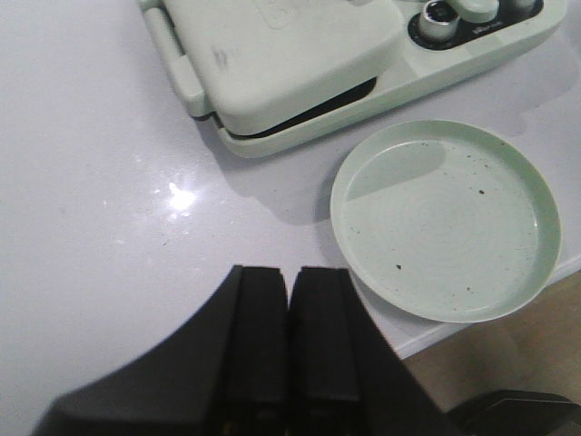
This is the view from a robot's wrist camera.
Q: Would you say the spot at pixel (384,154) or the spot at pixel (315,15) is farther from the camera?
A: The spot at pixel (384,154)
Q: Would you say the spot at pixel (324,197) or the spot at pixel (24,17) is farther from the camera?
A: The spot at pixel (24,17)
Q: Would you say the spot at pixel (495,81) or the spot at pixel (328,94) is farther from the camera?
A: The spot at pixel (495,81)
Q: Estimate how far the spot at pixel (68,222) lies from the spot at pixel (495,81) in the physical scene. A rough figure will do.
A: Approximately 43 centimeters
